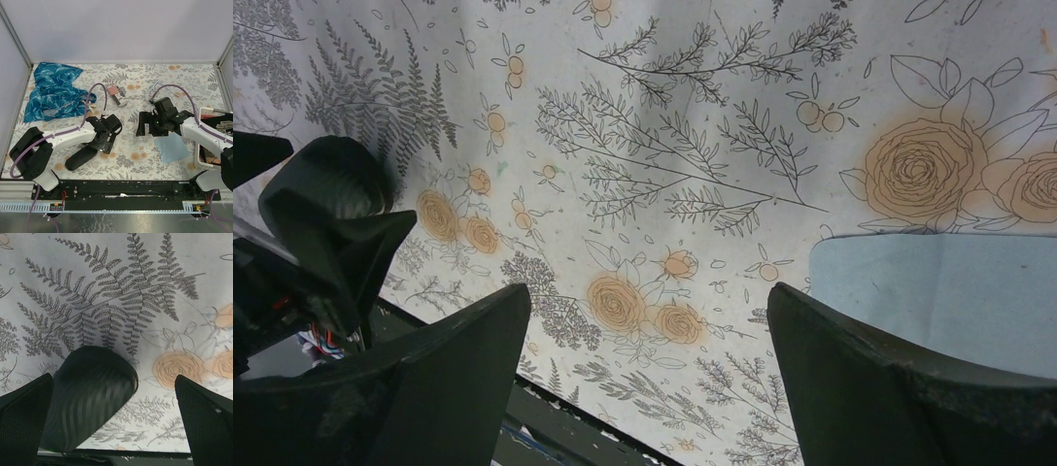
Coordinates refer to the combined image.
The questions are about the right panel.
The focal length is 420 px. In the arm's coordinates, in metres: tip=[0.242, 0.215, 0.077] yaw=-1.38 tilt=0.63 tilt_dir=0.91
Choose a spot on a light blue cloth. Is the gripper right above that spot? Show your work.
Light blue cloth: at (952, 291)
Spot straight below the gripper: (710, 221)
Gap right in the picture ≈ 0.106 m
Gap up in the picture ≈ -0.014 m
Picture right, in the arm's axes = (cos(yaw), sin(yaw)) = (cos(-1.38), sin(-1.38)) = (0.190, -0.982)
Picture up, in the arm's axes = (-sin(yaw), cos(yaw)) = (0.982, 0.190)
Move = gap right × picture right + gap up × picture up = 0.106 × (0.190, -0.982) + (-0.014) × (0.982, 0.190) = (0.006, -0.107) m
New position = tip + move = (0.242, 0.215) + (0.006, -0.107) = (0.248, 0.108) m
Distance to move = √(0.006² + (-0.107)²) = 0.107 m
Lined up (within 0.02 m)? 0.107 ≥ 0.02, so no
